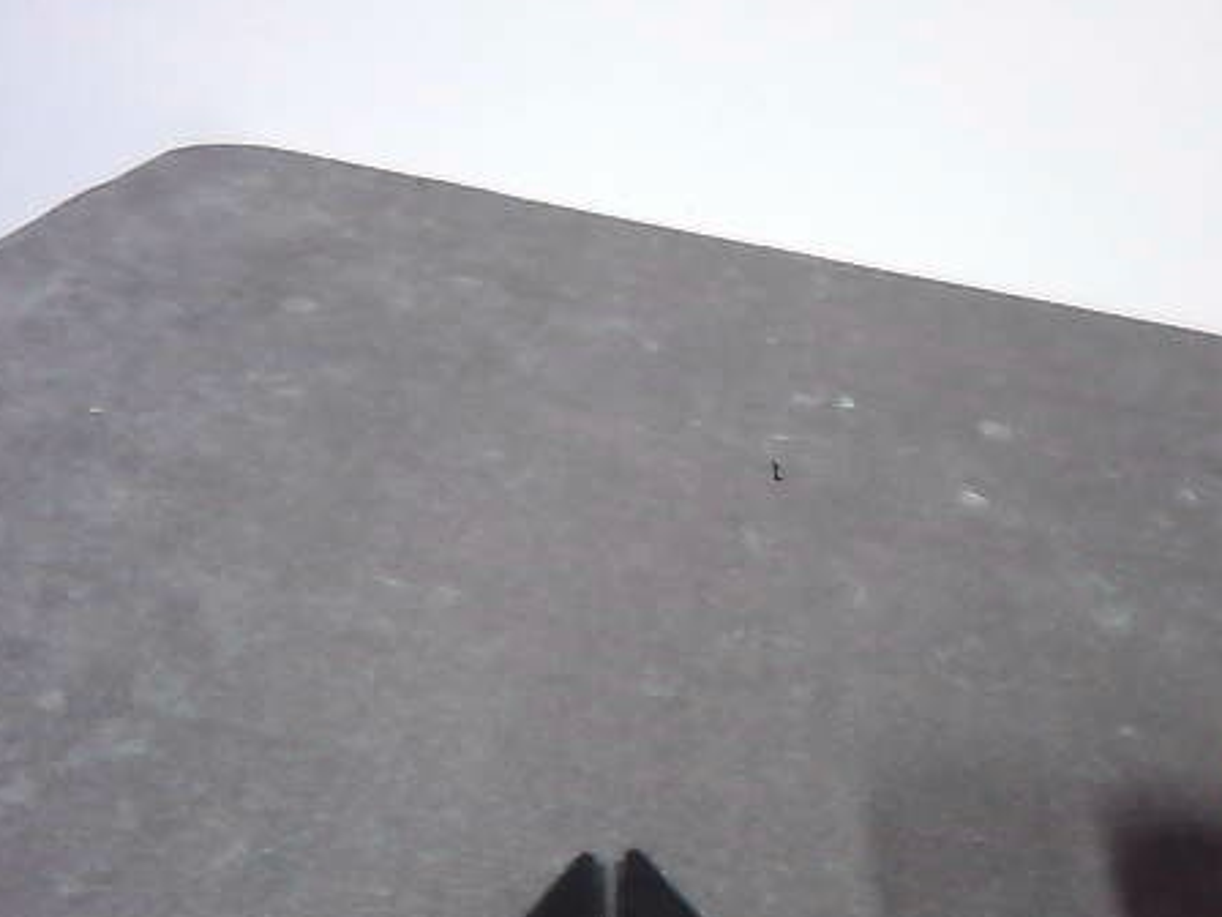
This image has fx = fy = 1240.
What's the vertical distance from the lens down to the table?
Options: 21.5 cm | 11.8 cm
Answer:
21.5 cm
